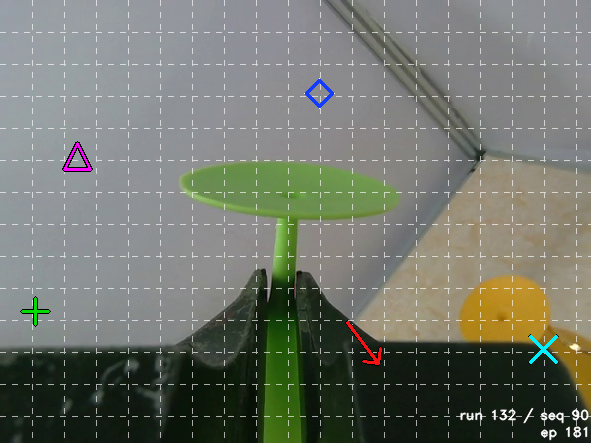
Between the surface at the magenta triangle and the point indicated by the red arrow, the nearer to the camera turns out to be the point indicated by the red arrow.
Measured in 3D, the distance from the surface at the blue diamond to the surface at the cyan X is 693 mm.
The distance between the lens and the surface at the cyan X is 35 mm.
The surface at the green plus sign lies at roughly 644 mm from the camera.
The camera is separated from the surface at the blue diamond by 677 mm.
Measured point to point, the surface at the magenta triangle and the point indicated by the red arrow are 672 mm apart.
